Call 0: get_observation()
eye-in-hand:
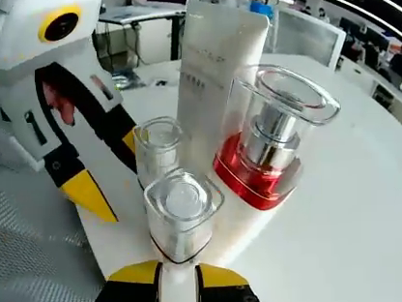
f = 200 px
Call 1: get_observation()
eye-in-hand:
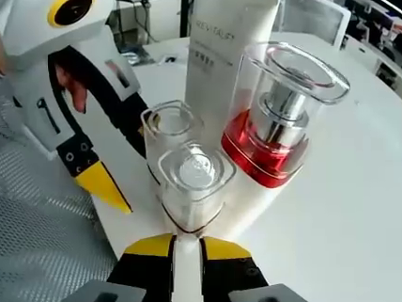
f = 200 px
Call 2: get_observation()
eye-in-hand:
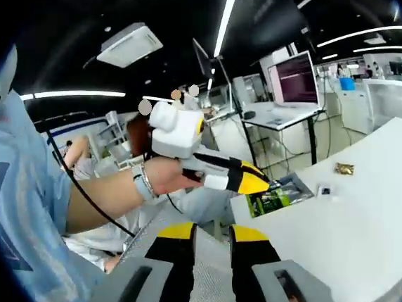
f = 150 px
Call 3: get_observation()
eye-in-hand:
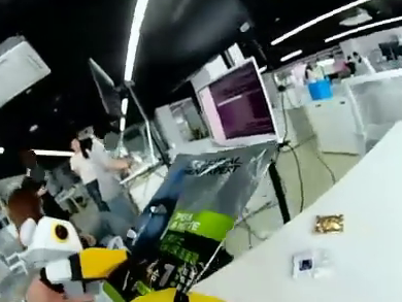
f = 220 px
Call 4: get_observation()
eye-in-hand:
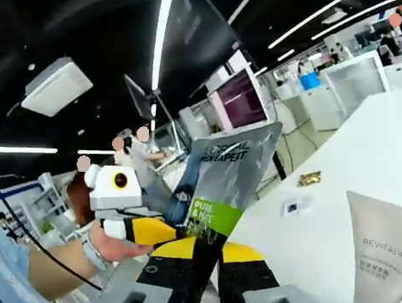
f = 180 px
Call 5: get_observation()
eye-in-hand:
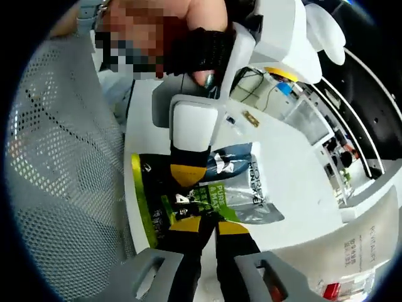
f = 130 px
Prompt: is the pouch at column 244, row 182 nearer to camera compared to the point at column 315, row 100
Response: yes

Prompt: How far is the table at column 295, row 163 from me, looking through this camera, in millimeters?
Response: 404 millimeters

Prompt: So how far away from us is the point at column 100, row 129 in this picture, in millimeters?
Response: 115 millimeters

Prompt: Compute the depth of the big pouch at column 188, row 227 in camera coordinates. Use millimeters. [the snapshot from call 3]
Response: 142 millimeters

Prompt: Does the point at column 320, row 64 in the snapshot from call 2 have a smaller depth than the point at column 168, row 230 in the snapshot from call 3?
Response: no

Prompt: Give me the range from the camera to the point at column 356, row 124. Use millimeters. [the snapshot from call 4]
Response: 506 millimeters

